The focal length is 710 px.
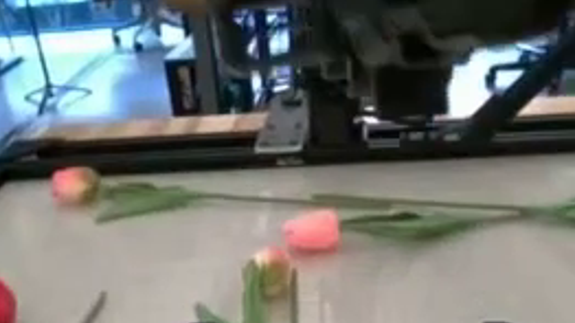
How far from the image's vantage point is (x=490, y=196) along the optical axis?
629mm

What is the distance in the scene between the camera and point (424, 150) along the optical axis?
716mm

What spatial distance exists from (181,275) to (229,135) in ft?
0.90

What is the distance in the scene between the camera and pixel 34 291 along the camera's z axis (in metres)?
0.55

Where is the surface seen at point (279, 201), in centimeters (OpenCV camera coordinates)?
(-0.7, 3.8, 65.4)

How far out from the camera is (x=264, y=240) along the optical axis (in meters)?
0.58

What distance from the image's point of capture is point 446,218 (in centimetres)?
58.2

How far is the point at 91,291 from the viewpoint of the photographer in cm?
53.7

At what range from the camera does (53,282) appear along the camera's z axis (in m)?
0.55

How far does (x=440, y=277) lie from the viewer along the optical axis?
0.51m

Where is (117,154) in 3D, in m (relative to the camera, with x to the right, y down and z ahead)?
(-0.186, -0.006, 0.780)

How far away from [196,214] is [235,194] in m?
0.05

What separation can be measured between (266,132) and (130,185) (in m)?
0.16

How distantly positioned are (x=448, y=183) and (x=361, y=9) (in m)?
0.46

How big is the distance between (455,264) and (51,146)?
49.1cm

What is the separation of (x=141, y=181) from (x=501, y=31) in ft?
1.86

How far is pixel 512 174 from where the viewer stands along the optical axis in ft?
2.18

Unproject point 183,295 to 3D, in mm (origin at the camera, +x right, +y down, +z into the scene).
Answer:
(-77, 100, 519)
